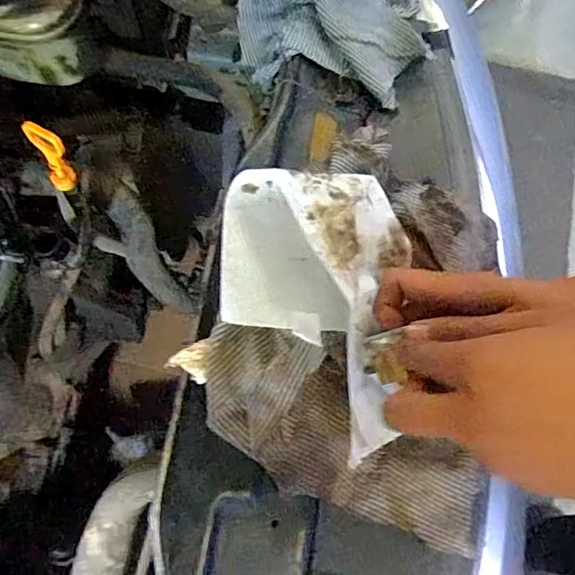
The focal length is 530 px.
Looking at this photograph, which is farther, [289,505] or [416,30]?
[416,30]

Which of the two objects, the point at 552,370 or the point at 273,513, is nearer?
the point at 552,370

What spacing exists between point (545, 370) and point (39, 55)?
0.51 metres

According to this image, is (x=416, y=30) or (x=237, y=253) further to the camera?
(x=416, y=30)

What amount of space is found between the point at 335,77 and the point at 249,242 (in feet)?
0.67

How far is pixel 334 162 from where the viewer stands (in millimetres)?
442

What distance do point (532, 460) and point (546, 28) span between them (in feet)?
5.89

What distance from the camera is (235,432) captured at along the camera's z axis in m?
0.35

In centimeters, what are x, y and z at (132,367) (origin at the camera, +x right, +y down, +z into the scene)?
(-33.7, 17.4, 115.1)

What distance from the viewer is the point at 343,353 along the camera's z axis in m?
0.36

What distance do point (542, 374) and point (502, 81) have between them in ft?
4.70

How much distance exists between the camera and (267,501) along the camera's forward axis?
0.36 meters

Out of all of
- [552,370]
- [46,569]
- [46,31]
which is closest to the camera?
[552,370]

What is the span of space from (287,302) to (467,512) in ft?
0.64

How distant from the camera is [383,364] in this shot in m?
0.35

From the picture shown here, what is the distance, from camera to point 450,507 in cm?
37.0

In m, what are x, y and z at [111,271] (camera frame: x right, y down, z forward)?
(-0.237, -0.022, 0.714)

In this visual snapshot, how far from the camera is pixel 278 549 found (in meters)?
0.35

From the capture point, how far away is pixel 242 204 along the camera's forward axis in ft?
1.23

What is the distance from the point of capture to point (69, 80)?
54.1cm

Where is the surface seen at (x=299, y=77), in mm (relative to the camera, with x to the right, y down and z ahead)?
(10, -184, 464)

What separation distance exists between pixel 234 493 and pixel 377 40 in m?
0.41

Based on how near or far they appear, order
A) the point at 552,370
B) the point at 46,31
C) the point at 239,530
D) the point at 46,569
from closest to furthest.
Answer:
the point at 552,370
the point at 239,530
the point at 46,31
the point at 46,569
